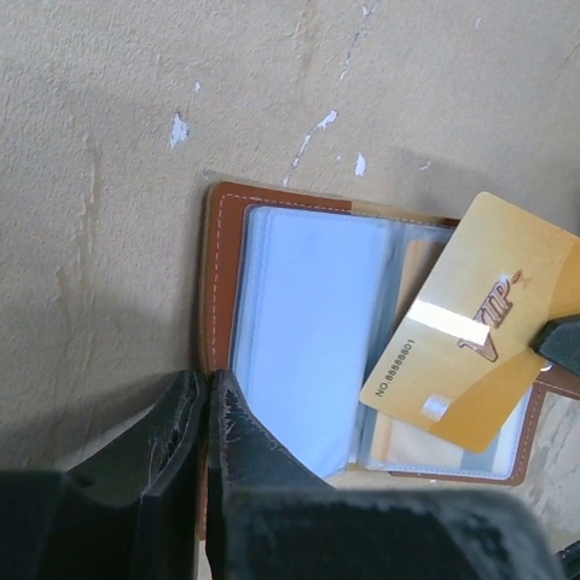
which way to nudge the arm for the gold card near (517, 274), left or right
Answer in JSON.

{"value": "right"}

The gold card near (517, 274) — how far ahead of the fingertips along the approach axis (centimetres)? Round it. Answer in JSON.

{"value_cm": 4}

